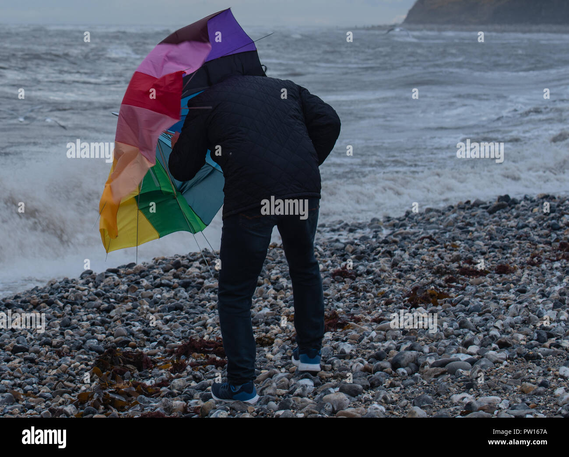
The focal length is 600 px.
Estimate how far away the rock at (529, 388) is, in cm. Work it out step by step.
Endpoints: (519, 388), (536, 388)
Real size: about 10.2 cm
Apparent size = 536 - 519 = 17 px
Distance from the camera = focal length * real size / apparent size = 600 * 10.2 / 17 = 360.0 cm
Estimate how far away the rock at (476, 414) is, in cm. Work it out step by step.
Endpoints: (464, 416), (491, 416)
Real size: about 15.4 cm
Apparent size = 491 - 464 = 27 px
Distance from the camera = focal length * real size / apparent size = 600 * 15.4 / 27 = 342.2 cm
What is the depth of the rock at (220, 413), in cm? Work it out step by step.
Endpoints: (209, 413), (228, 413)
Real size: about 12.1 cm
Apparent size = 228 - 209 = 19 px
Distance from the camera = focal length * real size / apparent size = 600 * 12.1 / 19 = 382.1 cm
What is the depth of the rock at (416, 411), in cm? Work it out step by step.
Endpoints: (406, 414), (427, 414)
Real size: about 12.5 cm
Apparent size = 427 - 406 = 21 px
Distance from the camera = focal length * real size / apparent size = 600 * 12.5 / 21 = 357.1 cm
